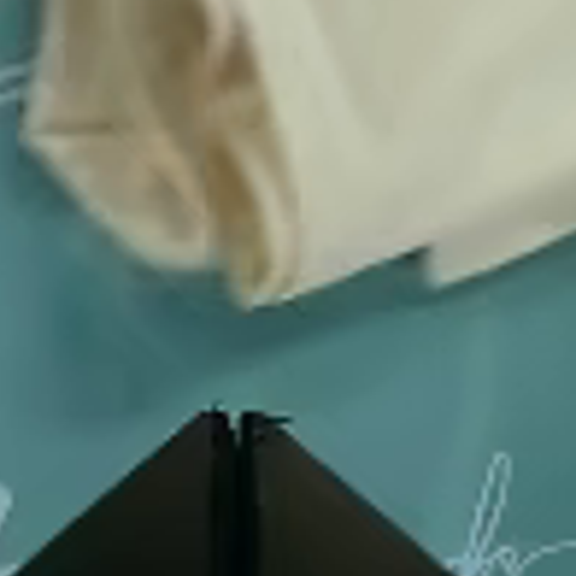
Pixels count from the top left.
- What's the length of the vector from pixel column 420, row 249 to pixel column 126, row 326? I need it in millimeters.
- 80 mm
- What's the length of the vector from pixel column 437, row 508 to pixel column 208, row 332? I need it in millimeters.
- 79 mm
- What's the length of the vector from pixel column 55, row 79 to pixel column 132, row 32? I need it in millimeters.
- 19 mm
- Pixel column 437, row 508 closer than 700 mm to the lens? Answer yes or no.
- yes
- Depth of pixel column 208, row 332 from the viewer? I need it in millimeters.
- 312 mm
